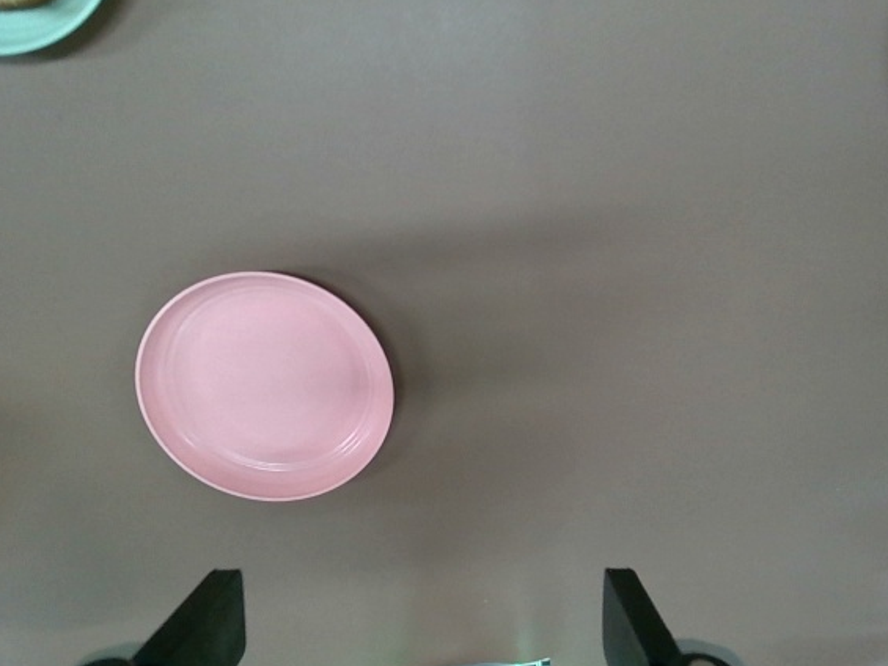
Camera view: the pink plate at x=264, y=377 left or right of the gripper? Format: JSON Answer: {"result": "left"}
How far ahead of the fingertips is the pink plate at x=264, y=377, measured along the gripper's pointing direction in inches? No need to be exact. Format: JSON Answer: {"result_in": 13}
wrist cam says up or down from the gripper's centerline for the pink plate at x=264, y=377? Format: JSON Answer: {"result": "up"}
